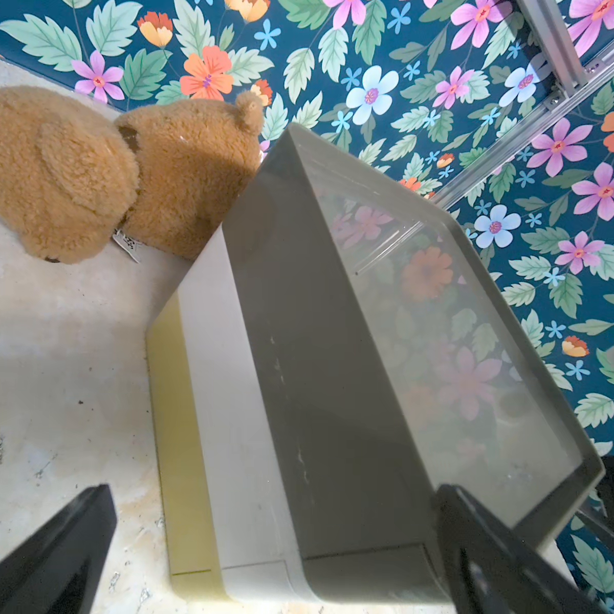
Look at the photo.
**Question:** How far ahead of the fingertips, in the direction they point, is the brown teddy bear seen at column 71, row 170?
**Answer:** around 178 mm

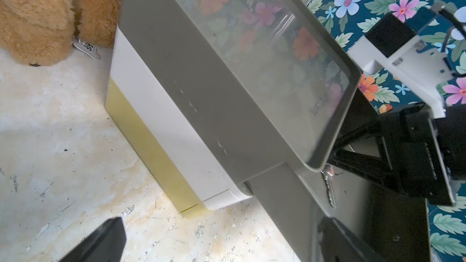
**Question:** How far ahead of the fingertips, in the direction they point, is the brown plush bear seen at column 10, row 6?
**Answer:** around 166 mm

